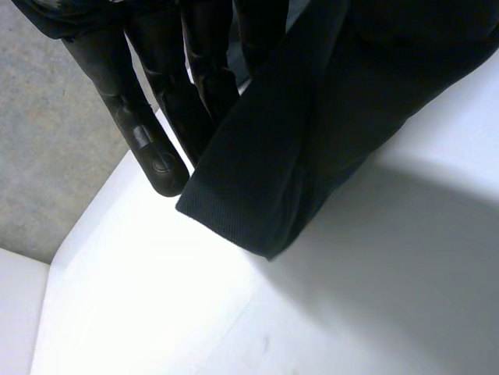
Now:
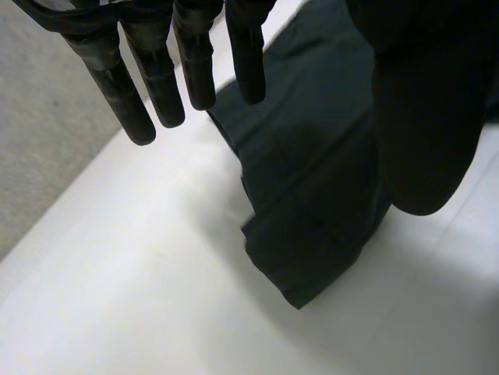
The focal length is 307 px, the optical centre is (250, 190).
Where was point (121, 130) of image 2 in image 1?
[157, 112]
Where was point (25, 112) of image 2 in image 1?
[80, 102]
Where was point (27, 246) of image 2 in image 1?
[91, 212]
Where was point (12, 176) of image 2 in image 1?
[75, 157]
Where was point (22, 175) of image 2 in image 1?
[82, 155]
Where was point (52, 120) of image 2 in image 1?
[101, 108]
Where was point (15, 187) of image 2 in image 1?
[78, 166]
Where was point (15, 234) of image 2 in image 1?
[82, 204]
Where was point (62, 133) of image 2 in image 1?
[110, 118]
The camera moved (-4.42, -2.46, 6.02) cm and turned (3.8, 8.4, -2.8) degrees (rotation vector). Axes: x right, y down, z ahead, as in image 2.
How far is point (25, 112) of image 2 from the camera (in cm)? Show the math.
Match in image 1: (80, 102)
Lens distortion: small
Without the rotation = (80, 102) rotated by (-3.8, -8.4, 2.8) degrees = (24, 106)
Shift in y = 106 - 112 = -6 px, too small to triangulate
Estimated depth: about 47.6 cm
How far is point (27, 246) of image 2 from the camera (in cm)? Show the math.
Match in image 1: (91, 212)
Lens distortion: small
Without the rotation = (91, 212) rotated by (-3.8, -8.4, 2.8) degrees = (26, 226)
Shift in y = 226 - 246 = -20 px
Pixels from centre = 226 - 190 = 36 px
Depth = (focal length * move down - pixels from centre * move ahead) / shift = (307 * (-2.46) - 36 * 6.02) / (-20) = (-755.22 - 216.72) / (-20) = -971.94 / (-20) = 48.6 cm
